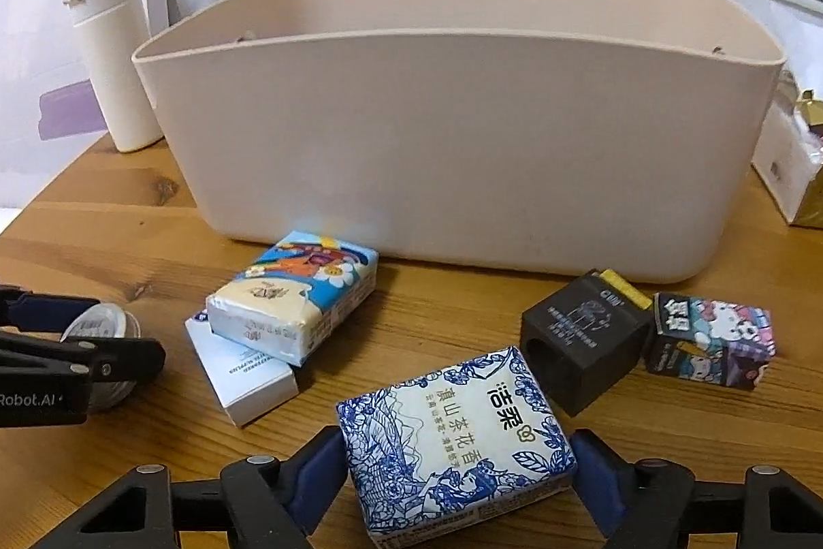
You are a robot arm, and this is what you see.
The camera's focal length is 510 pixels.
- Would a sleeve tailored to the blue-and-white tissue pack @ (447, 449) be too loose on the beige bin @ (515, 114)?
- No.
- A snug case is made for the beige bin @ (515, 114) and another for the blue-and-white tissue pack. Which case should the gripper reach for to store the blue-and-white tissue pack, the smaller box or the bigger box?
- The smaller box.
